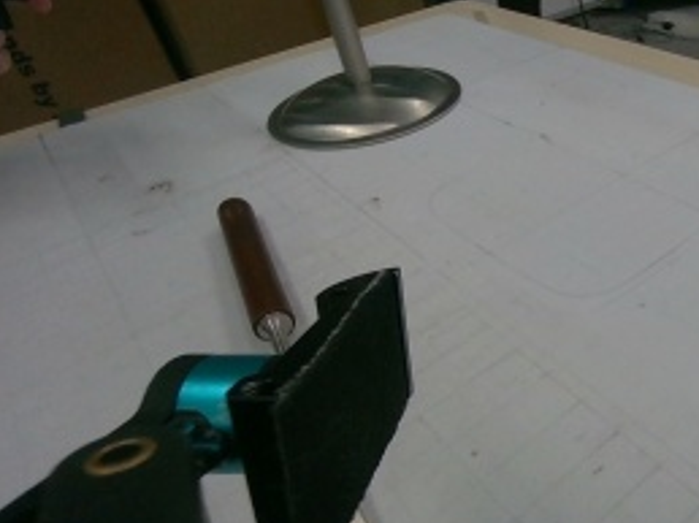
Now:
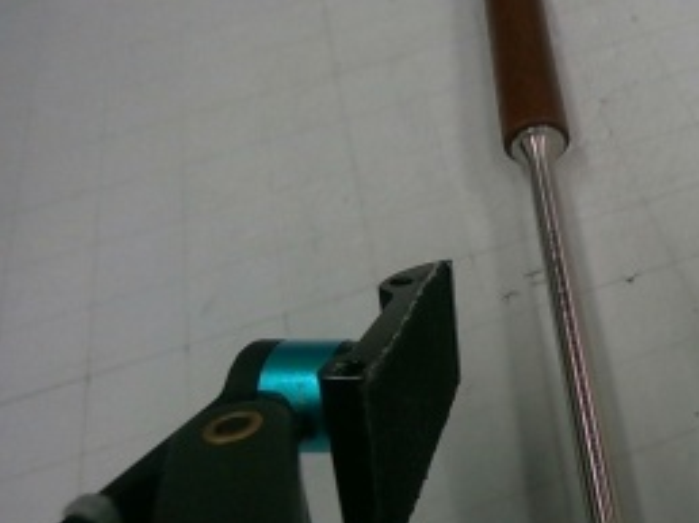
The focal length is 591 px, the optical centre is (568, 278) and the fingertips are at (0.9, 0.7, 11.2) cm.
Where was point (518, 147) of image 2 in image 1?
[262, 329]
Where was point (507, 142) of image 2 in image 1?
[255, 329]
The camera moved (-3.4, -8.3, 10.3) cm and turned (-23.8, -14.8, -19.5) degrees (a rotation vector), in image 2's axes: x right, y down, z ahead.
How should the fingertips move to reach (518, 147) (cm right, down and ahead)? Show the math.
Same point in image 1: (262, 329)
Lens distortion: small
Without the rotation = (262, 329) rotated by (23.8, 14.8, 19.5) degrees = (461, 5)
Disparity in y = 5 - 147 = -142 px
Pixels from centre = 5 - 278 = -273 px
Depth = (focal length × move down - pixels from centre × move ahead) / disparity = (591 × (-8.3) - (-273) × 10.3) / (-142) = (-4905.3 - (-2811.9)) / (-142) = -2093.4 / (-142) = 14.7 cm
Right of the camera = (x - centre x) × depth / focal length = (518 - 568) × 14.7 / 591 = -1.2 cm
Down from the camera = (y - centre y) × depth / focal length = (147 - 278) × 14.7 / 591 = -3.3 cm
From the fingertips = (right, down, depth) - fingertips = (-1.2, -3.3, 14.7) - (0.9, 0.7, 11.2) = (-2.1, -4.0, 3.5) cm
Would closing now pinch that exact spot? no
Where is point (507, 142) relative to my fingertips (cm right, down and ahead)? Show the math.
Same point in image 1: (255, 329)
Lens distortion: small
Without the rotation = (255, 329) rotated by (23.8, 14.8, 19.5) degrees = (455, 3)
Disparity in y = 3 - 142 = -139 px
Pixels from centre = 3 - 278 = -275 px
Depth = (focal length × move down - pixels from centre × move ahead) / disparity = (591 × (-8.3) - (-275) × 10.3) / (-139) = (-4905.3 - (-2832.5)) / (-139) = -2072.8 / (-139) = 14.9 cm
Right of the camera = (x - centre x) × depth / focal length = (507 - 568) × 14.9 / 591 = -1.5 cm
Down from the camera = (y - centre y) × depth / focal length = (142 - 278) × 14.9 / 591 = -3.4 cm
From the fingertips = (right, down, depth) - fingertips = (-1.5, -3.4, 14.9) - (0.9, 0.7, 11.2) = (-2.4, -4.1, 3.7) cm
Would closing now pinch that exact spot? no
